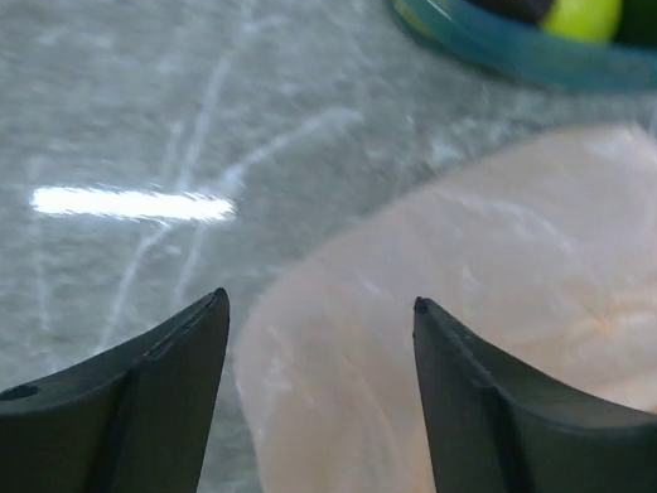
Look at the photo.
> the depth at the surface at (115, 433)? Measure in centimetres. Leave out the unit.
7.9
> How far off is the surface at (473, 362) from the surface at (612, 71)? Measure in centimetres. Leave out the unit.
24.2
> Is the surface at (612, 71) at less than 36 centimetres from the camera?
Yes.
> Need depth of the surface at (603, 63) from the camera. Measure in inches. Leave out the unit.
10.2
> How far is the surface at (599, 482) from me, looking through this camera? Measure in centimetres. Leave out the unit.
5.0
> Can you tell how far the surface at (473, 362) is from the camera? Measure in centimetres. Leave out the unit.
9.3
